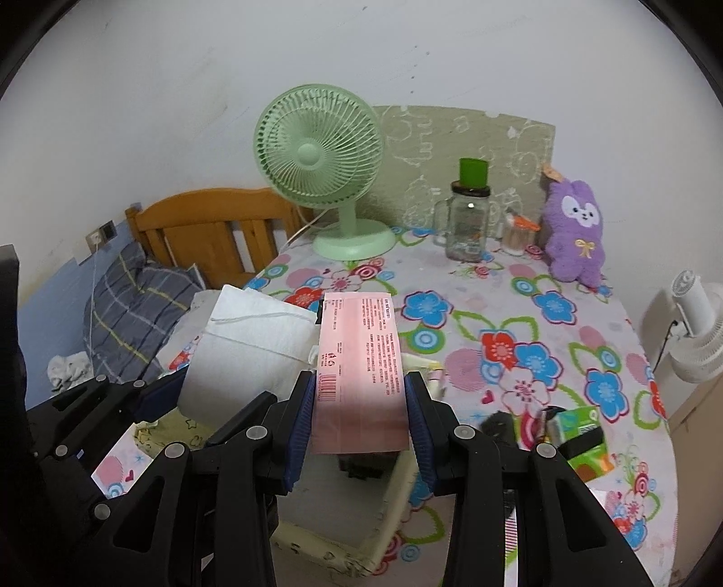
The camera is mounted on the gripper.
[INFO] the pink packet width across: 3.7 cm
[INFO] distance from the purple plush toy at (573,216) to the dark grey cloth at (139,300): 123.9 cm
[INFO] closer to viewer the dark grey cloth vs the pink packet: the pink packet
